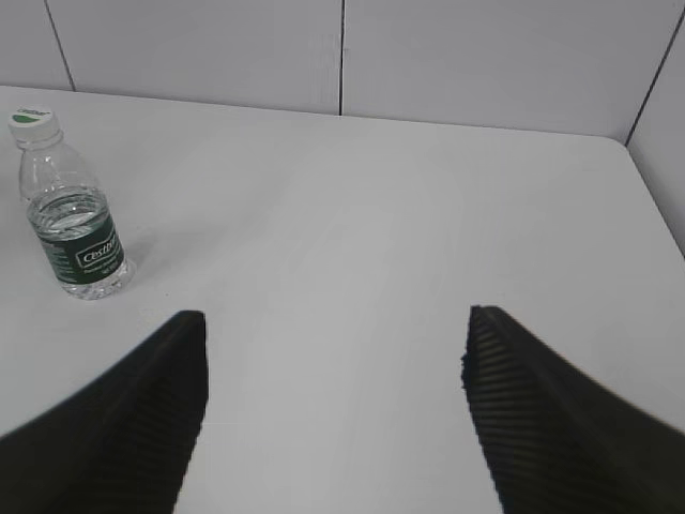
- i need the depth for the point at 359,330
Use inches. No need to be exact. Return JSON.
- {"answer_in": 18}
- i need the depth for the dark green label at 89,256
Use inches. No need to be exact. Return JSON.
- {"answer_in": 18}
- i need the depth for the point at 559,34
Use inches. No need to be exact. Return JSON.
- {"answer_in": 26}
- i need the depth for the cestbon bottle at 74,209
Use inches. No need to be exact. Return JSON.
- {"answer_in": 17}
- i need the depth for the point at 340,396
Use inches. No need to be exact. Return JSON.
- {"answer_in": 16}
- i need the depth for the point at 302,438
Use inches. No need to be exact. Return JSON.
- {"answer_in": 15}
